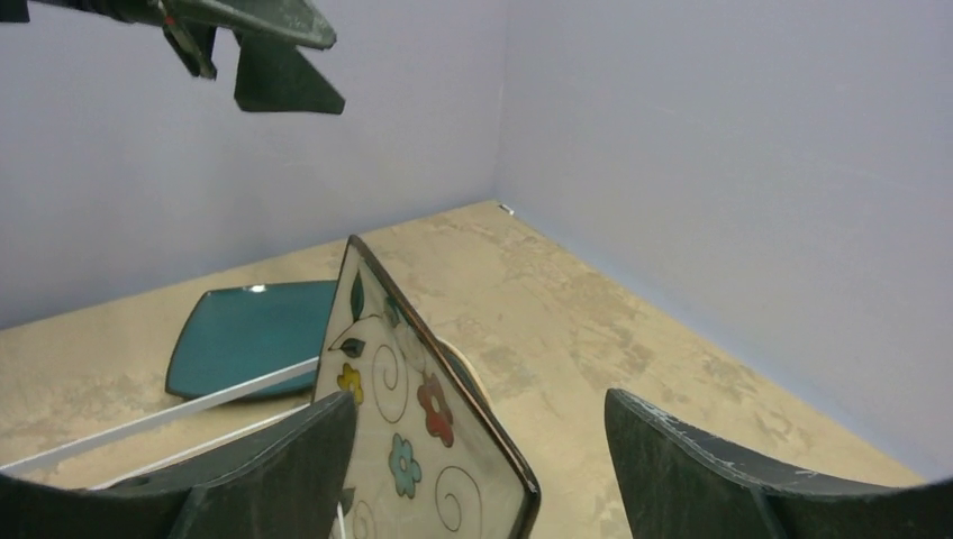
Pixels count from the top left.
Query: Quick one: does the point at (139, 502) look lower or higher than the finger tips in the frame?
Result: lower
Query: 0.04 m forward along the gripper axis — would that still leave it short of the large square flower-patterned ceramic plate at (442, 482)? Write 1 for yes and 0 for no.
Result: 0
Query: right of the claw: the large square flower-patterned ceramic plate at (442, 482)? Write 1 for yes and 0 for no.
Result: 0
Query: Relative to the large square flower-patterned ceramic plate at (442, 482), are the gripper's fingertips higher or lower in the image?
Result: higher
